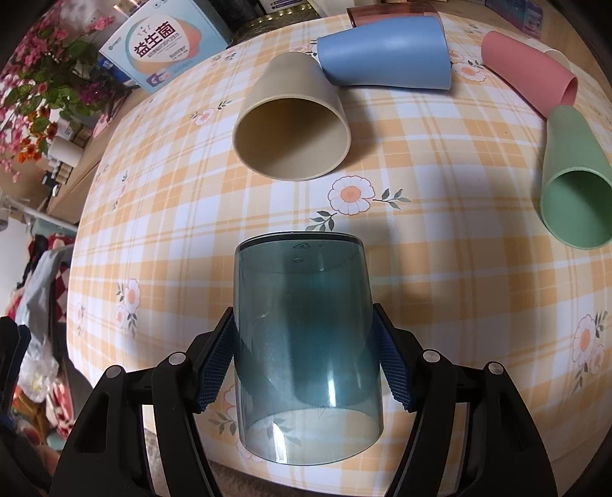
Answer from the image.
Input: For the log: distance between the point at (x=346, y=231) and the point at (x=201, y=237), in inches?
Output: 4.7 in
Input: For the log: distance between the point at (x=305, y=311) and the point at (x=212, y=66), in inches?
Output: 17.1 in
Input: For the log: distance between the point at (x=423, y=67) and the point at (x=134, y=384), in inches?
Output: 9.8 in
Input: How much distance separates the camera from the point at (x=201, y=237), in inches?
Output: 7.4 in
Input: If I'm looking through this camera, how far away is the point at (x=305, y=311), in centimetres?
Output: 8.4 cm
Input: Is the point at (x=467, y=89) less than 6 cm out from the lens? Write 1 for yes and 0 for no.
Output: 0
